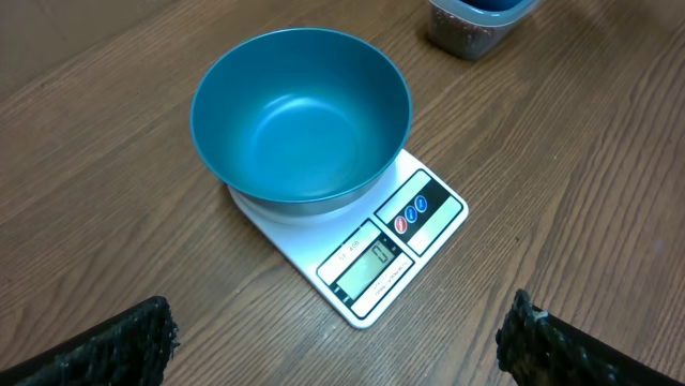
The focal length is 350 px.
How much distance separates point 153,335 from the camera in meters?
0.087

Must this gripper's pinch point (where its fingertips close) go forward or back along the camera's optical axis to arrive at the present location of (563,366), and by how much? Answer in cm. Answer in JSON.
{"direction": "back", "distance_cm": 2.2}

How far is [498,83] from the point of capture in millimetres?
413

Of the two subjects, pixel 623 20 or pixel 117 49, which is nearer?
pixel 117 49

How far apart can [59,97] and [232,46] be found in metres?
0.207

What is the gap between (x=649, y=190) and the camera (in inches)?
13.73

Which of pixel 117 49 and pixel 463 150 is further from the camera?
pixel 117 49

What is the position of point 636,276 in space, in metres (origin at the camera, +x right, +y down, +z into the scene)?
(0.262, 0.074, 0.309)

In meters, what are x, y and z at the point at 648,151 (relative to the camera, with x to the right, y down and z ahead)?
(0.328, -0.045, 0.371)

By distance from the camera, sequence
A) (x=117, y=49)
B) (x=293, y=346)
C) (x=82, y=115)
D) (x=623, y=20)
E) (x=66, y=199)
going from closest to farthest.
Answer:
(x=293, y=346)
(x=66, y=199)
(x=82, y=115)
(x=117, y=49)
(x=623, y=20)

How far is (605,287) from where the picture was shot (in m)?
0.304

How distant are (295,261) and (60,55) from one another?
402 millimetres

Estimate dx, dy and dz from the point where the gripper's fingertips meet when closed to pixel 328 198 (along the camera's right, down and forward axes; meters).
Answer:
(-0.010, -0.030, 0.135)

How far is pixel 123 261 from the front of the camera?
1.019 feet

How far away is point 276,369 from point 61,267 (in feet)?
0.707

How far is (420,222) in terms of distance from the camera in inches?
12.26

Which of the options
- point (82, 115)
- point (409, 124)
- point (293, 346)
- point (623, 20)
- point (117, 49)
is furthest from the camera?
point (623, 20)

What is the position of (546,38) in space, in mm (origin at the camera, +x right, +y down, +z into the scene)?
(265, -204, 451)

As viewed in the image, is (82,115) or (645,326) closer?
(645,326)

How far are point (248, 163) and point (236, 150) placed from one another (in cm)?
1.6

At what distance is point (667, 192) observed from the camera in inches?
13.72

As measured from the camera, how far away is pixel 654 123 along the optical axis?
388 millimetres

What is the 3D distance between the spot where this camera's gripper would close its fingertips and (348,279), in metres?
0.195

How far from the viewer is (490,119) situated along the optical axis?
1.274 ft

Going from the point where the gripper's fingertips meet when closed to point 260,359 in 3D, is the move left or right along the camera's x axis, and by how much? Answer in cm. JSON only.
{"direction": "left", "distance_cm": 6.5}

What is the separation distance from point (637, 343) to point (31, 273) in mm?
521

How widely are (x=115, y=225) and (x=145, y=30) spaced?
0.278m
